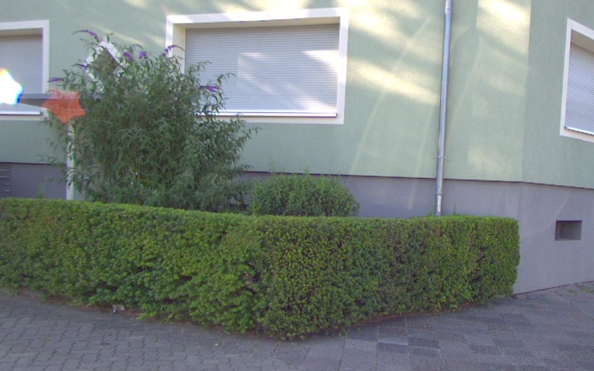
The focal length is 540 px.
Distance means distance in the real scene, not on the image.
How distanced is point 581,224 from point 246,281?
21.2 feet

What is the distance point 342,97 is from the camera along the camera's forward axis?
8.33 metres

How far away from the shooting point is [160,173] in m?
6.42

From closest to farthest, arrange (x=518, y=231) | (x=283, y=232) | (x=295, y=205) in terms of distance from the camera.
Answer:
(x=283, y=232) < (x=295, y=205) < (x=518, y=231)

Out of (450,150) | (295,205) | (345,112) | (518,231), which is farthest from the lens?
(345,112)

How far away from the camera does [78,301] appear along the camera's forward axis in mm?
5546

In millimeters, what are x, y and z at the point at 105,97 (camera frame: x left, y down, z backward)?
(2132, -936, -6237)

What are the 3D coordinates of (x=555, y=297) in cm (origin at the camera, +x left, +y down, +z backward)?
(-371, 155, -738)

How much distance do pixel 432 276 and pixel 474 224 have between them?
98cm

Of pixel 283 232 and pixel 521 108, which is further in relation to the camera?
pixel 521 108

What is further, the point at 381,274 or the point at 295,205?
the point at 295,205

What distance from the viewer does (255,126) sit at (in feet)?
24.5

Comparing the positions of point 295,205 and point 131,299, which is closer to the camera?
point 131,299

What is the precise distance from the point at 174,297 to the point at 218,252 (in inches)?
32.0

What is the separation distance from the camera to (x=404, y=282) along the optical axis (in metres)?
5.74

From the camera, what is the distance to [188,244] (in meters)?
5.03

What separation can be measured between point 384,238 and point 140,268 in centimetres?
246

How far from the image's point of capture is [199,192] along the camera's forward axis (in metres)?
6.15

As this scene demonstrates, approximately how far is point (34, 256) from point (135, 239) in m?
1.35

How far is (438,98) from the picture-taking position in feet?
25.6

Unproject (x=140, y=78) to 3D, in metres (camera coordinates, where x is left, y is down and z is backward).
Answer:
(1.77, -1.16, -6.31)

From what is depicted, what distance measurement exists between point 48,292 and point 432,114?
545cm

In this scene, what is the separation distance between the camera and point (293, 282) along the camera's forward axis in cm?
477
